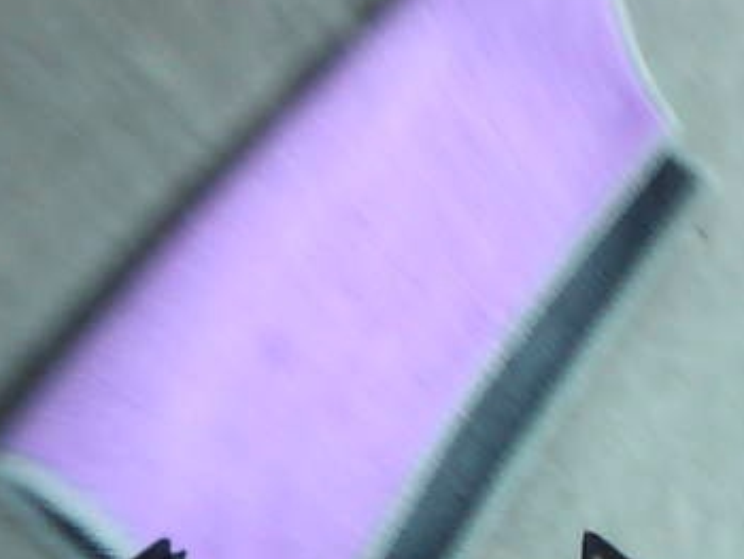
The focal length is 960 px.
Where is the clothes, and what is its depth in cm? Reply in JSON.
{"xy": [351, 319], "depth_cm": 27.5}
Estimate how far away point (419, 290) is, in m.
0.291
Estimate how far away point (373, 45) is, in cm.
29.6
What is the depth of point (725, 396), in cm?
37.7
